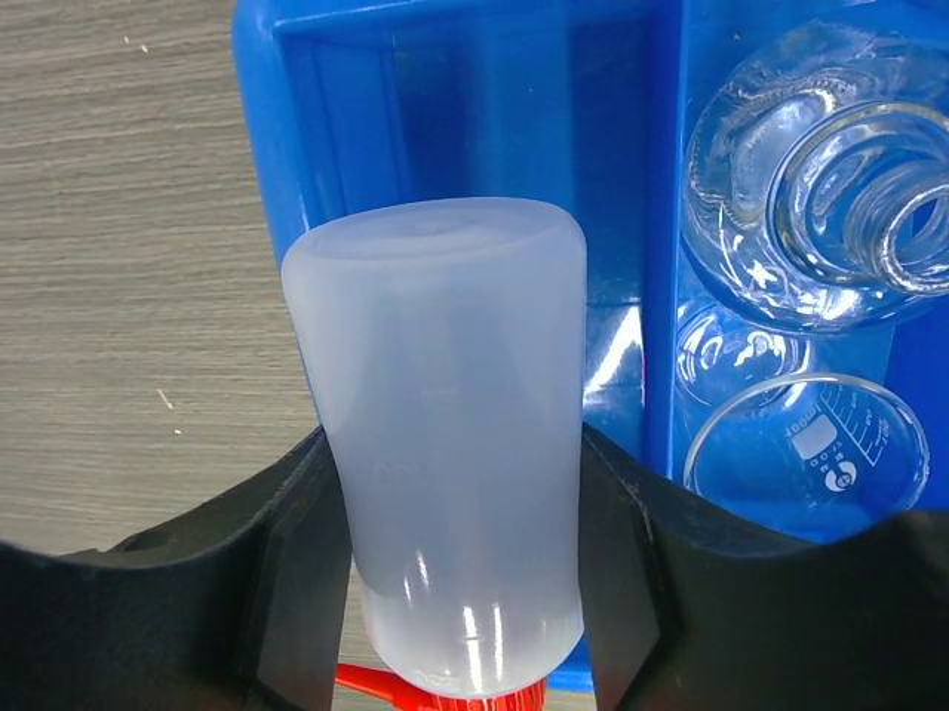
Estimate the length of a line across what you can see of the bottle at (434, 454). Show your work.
Actual size ~ 4.9 cm
Opposite edges: (334, 454), (579, 454)
Size in pixels = 579 - 334 = 245 px
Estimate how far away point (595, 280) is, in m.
0.21
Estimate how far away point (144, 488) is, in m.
0.29
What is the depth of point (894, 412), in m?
0.20
